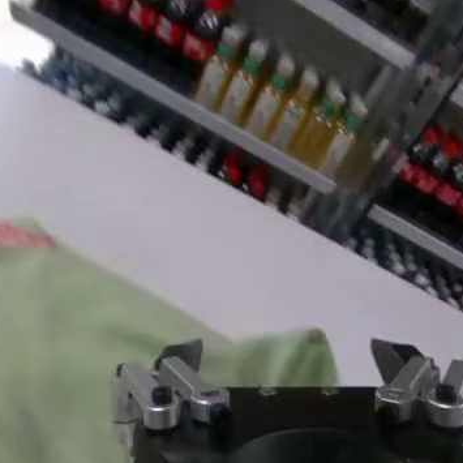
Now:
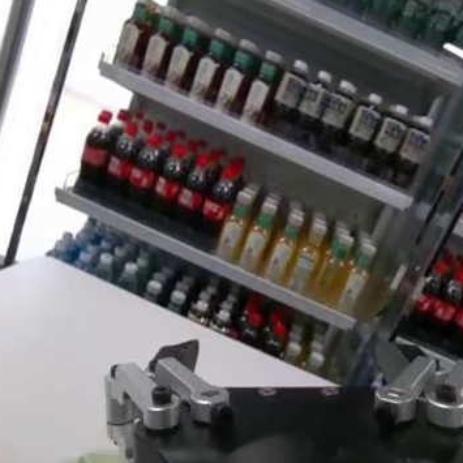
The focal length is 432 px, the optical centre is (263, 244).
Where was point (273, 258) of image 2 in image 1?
[257, 110]
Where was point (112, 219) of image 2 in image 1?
[81, 48]
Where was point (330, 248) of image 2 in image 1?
[319, 105]
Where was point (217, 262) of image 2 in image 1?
[197, 110]
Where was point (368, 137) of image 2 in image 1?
out of view
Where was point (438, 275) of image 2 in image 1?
[427, 146]
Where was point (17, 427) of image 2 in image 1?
out of view
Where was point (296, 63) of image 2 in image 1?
out of view
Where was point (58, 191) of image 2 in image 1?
[13, 5]
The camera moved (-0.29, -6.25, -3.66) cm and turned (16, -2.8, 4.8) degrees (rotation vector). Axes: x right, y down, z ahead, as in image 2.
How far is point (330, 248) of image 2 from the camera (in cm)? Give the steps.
Match in image 1: (319, 105)
Lens distortion: small
Corrected for the turn = (319, 105) rotated by (-16, 2.8, -4.8) degrees = (331, 225)
Shift in y = 225 - 248 = -23 px
Pixels from centre = 225 - 244 = -19 px
Depth = (focal length · move down - pixels from centre · move ahead) / shift = (432 · (-6.25) - (-19) · (-3.66)) / (-23) = (-2700 - 69.54) / (-23) = -2769.54 / (-23) = 120.4 cm
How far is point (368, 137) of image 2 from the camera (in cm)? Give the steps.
Match in image 1: out of view, so can't triangulate
Depth by eye ≈ 112.3 cm
